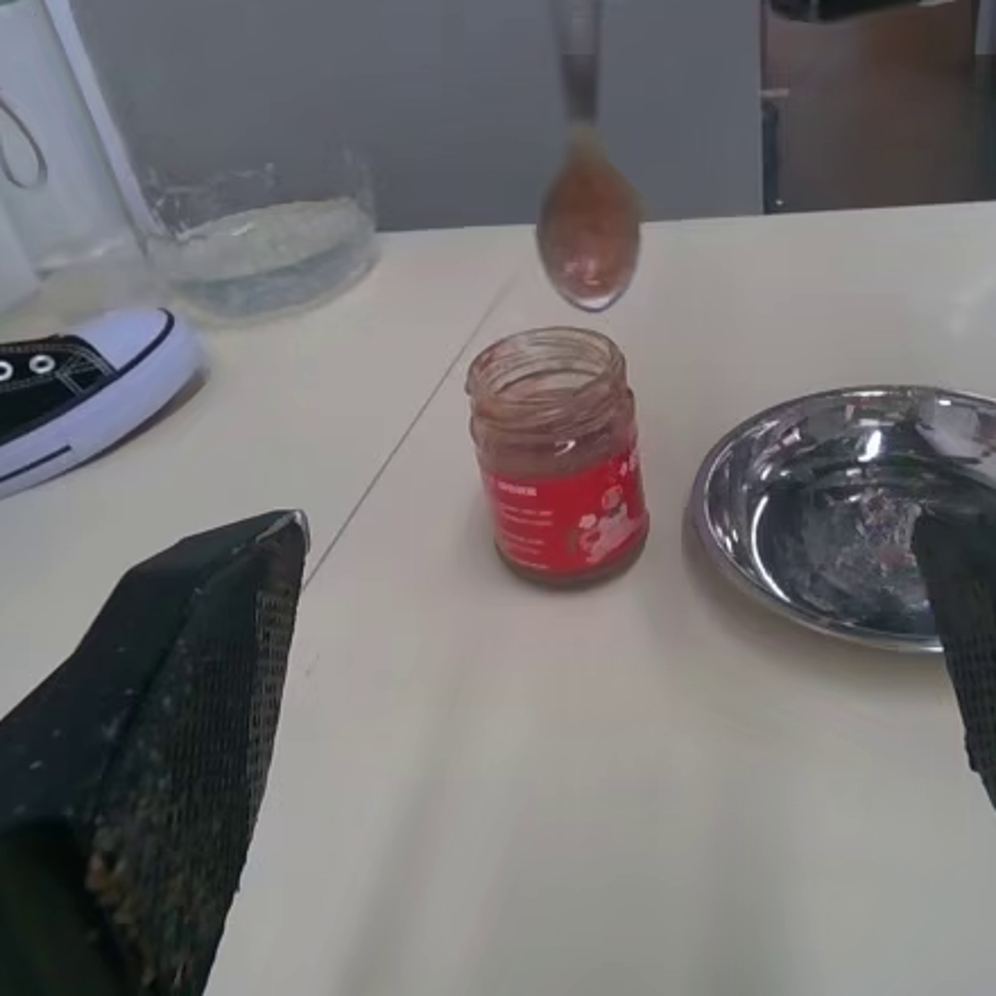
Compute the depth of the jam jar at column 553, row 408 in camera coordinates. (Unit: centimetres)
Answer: About 27.8 centimetres.
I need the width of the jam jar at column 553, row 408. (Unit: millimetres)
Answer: About 52 millimetres.
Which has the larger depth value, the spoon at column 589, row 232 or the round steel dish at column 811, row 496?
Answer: The round steel dish.
